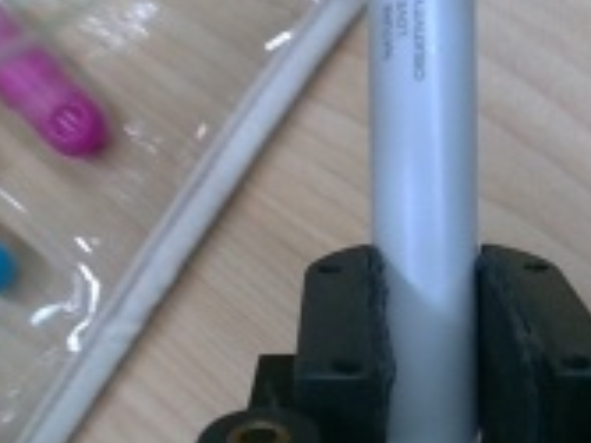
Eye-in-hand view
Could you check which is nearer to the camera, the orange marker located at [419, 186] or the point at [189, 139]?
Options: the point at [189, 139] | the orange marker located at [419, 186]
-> the orange marker located at [419, 186]
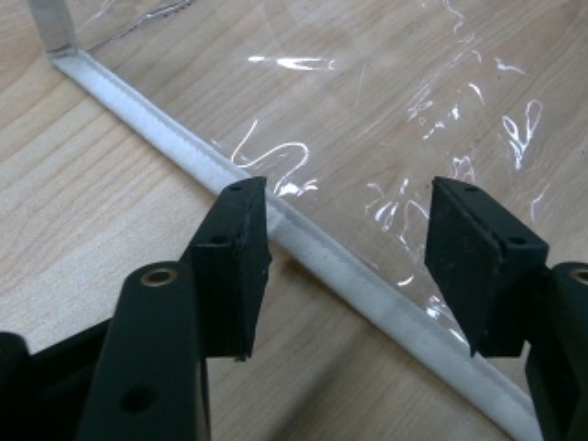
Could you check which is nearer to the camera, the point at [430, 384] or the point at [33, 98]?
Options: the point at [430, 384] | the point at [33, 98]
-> the point at [430, 384]
